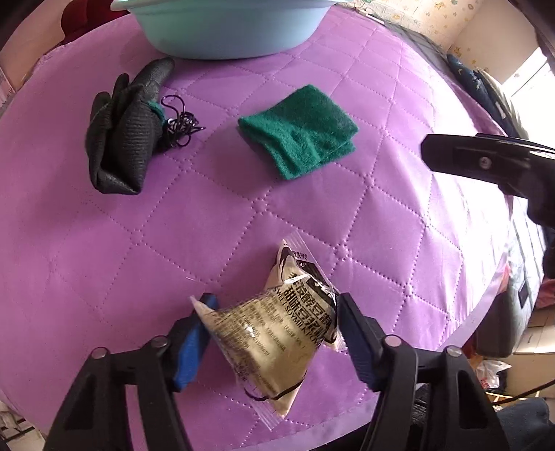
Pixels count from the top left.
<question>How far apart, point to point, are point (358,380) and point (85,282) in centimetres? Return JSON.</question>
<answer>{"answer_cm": 19.4}</answer>
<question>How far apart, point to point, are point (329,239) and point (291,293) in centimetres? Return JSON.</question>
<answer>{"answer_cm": 5.4}</answer>
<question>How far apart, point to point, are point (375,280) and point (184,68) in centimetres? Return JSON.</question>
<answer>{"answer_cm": 25.5}</answer>
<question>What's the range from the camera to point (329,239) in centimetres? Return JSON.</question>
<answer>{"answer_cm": 13.9}</answer>
